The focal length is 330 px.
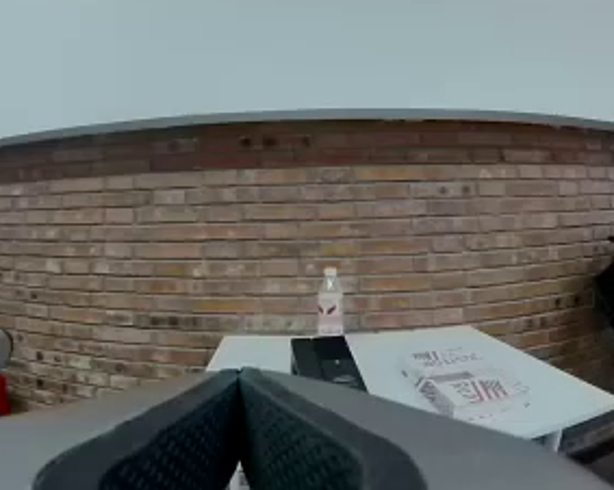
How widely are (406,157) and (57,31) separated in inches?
51.34

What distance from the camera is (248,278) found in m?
1.042

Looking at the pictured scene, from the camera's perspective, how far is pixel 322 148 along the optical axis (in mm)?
1052

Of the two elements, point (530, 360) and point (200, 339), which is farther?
point (200, 339)

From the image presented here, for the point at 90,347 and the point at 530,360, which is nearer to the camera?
the point at 530,360

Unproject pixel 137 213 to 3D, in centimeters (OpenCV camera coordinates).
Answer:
(-56.9, -10.0, 100.8)

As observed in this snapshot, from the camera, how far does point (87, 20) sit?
31.50 inches

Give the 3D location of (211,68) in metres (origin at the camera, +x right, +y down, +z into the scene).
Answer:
(-0.272, -0.532, 0.867)

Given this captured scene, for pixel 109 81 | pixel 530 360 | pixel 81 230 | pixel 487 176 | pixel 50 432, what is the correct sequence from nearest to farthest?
pixel 50 432 < pixel 530 360 < pixel 109 81 < pixel 81 230 < pixel 487 176

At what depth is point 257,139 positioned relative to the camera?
1033 millimetres

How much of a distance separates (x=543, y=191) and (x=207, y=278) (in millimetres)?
1241

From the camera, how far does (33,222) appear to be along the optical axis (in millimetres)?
974

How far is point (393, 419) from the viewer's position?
8.3cm

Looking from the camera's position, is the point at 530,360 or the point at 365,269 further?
the point at 365,269

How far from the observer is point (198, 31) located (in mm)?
852

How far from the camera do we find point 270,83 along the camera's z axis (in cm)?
88.8

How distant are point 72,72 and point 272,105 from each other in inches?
27.31

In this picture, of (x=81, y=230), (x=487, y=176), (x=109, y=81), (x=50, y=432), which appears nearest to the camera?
(x=50, y=432)

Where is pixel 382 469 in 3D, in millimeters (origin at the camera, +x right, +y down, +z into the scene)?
(16, 44, 61)

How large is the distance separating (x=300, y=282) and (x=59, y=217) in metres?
0.904

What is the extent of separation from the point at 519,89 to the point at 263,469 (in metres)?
1.267

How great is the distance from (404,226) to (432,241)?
4.32 inches

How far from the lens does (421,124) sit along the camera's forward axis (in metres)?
1.077
